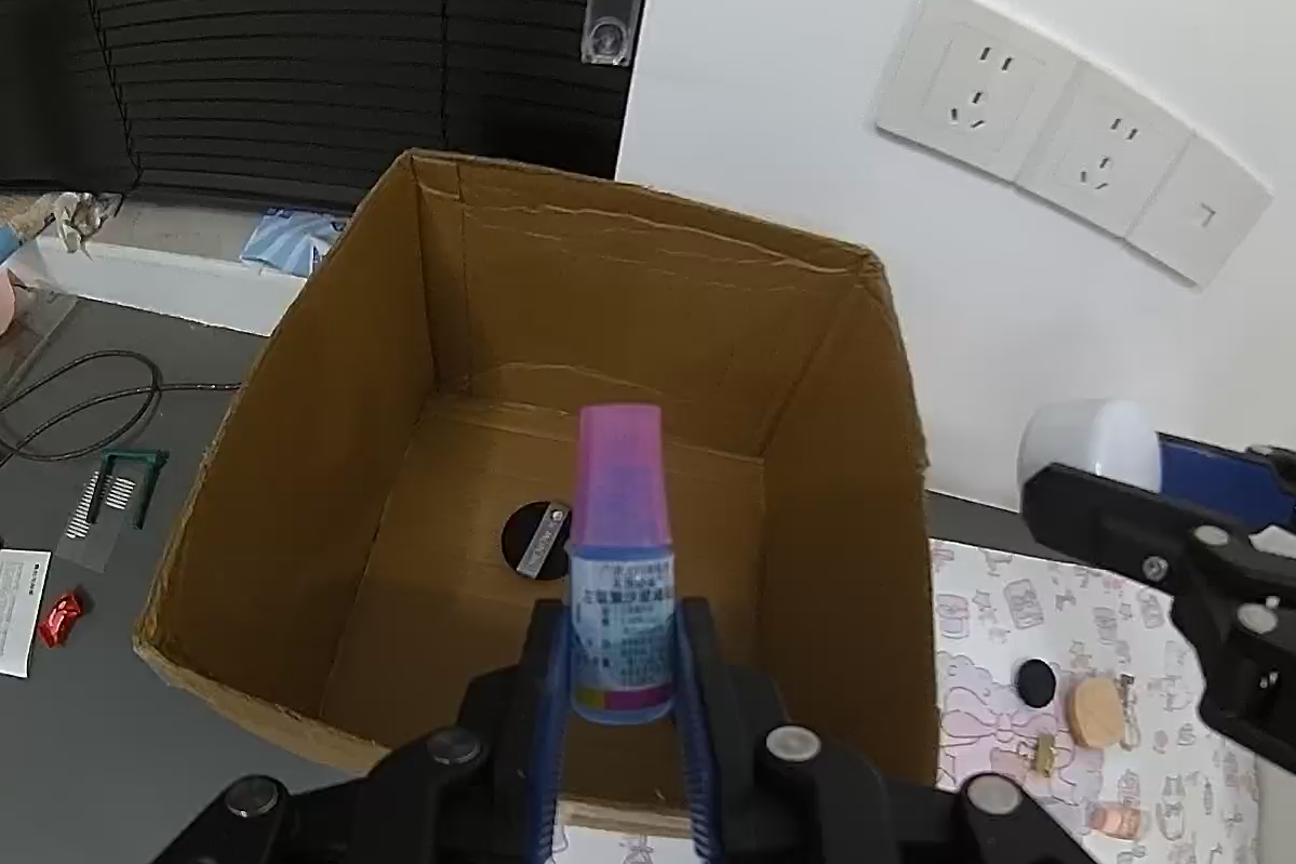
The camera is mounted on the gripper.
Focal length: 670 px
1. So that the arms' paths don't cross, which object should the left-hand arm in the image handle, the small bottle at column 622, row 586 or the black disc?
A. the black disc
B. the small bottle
B
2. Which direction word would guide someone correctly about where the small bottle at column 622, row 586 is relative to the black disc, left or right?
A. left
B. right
A
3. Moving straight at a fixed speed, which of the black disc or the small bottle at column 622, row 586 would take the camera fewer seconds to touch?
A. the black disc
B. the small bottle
B
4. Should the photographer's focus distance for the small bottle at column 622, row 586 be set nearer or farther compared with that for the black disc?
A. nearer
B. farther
A
